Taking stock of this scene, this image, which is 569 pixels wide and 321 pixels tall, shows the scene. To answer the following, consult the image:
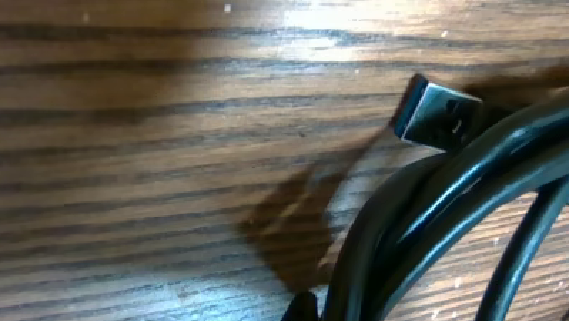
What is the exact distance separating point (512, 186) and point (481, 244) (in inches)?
1.40

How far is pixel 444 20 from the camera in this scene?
3.04 inches

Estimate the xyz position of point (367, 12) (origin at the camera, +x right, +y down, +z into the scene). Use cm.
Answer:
(1.3, -2.4, 7.3)

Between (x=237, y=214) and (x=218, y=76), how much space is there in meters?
0.027

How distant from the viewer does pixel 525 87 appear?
0.088 metres

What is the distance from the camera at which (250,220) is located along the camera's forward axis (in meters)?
0.088

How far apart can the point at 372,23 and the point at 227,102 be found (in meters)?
0.027

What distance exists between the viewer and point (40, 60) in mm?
67

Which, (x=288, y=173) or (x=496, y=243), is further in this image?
(x=496, y=243)

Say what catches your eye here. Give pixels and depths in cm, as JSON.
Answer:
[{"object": "small plug", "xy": [437, 116], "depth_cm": 8.6}]

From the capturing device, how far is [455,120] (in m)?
0.087

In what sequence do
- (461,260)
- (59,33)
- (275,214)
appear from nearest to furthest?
(59,33) < (275,214) < (461,260)

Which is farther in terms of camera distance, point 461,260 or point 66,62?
point 461,260

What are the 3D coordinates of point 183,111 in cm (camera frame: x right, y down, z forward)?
(-1.6, -0.8, 7.5)

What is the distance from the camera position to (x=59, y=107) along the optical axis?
71mm

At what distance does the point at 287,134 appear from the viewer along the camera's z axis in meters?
0.081

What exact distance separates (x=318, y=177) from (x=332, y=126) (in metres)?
0.011

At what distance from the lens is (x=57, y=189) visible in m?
0.077
